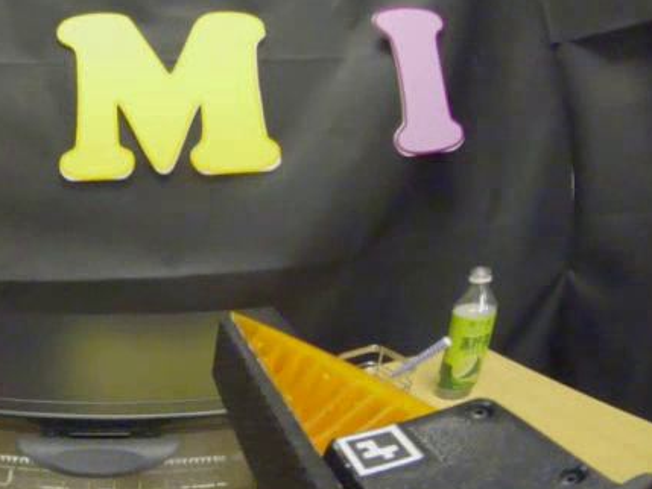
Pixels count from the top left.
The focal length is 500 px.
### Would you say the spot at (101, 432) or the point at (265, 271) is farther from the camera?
The point at (265, 271)

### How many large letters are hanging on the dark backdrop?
Two

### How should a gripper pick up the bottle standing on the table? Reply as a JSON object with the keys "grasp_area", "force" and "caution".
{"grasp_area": "around the middle of the body, from the side", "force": "gentle but firm", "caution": "keep it upright and avoid knocking the wire basket beside it"}

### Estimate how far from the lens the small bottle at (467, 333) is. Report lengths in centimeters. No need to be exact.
61 cm

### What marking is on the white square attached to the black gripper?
A blocky black-and-white marker pattern

